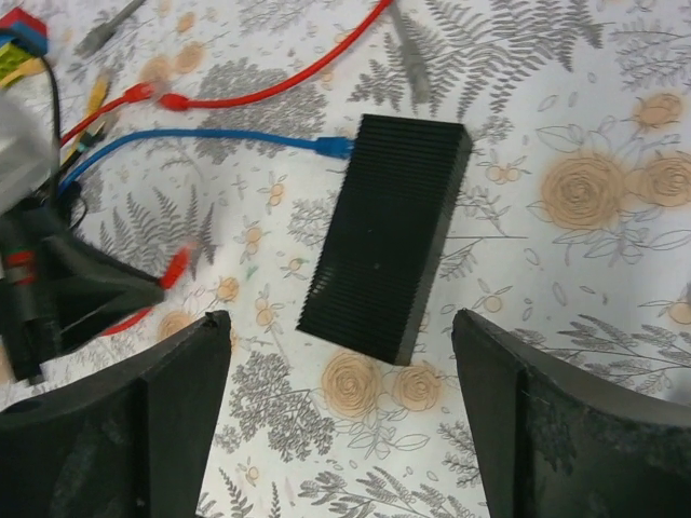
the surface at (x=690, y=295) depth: 22.4 centimeters
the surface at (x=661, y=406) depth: 7.5 centimeters
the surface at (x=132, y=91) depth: 42.0 centimeters
